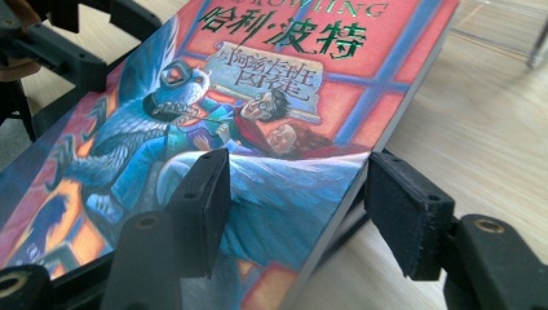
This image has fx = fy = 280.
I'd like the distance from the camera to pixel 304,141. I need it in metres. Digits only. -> 0.097
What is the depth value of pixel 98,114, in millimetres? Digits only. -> 152
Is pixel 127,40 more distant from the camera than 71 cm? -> Nope
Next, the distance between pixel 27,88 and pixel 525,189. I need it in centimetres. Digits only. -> 44.1
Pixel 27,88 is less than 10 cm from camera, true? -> Nope
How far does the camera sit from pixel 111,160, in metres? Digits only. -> 0.122
